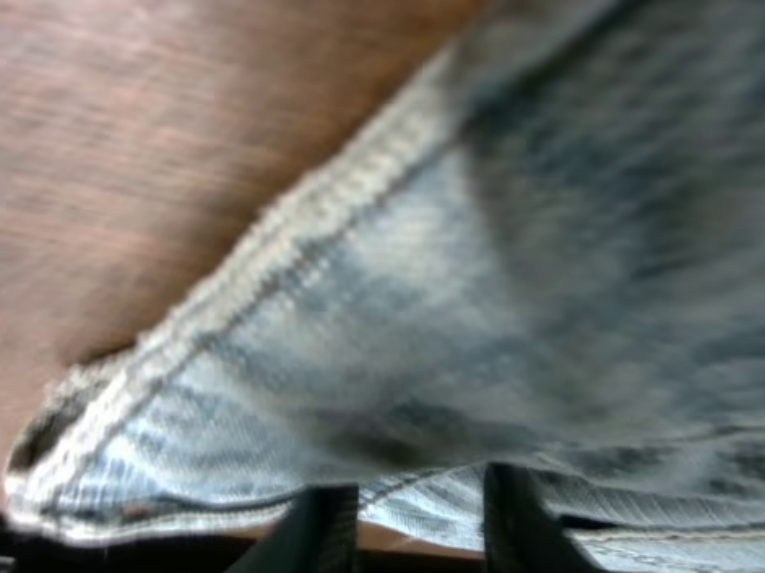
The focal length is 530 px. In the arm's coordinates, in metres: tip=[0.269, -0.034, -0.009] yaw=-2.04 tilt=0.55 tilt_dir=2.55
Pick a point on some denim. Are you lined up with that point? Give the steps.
Denim: pixel (590, 284)
Where the gripper would land: (418, 477)
Error right in the picture ≈ 0.015 m
Error up in the picture ≈ 0.059 m
Picture right, in the arm's axes = (cos(yaw), sin(yaw)) = (cos(-2.04), sin(-2.04)) = (-0.452, -0.892)
Picture up, in the arm's axes = (-sin(yaw), cos(yaw)) = (0.892, -0.452)
Move = error right × picture right + error up × picture up = 0.015 × (-0.452, -0.892) + 0.059 × (0.892, -0.452) = (0.046, -0.040) m
Target = tip + move = (0.269, -0.034) + (0.046, -0.040) = (0.315, -0.074) m
Distance to move = √(0.046² + (-0.040)²) = 0.061 m
Lined up (within 0.02 m)? 0.061 ≥ 0.02, so no
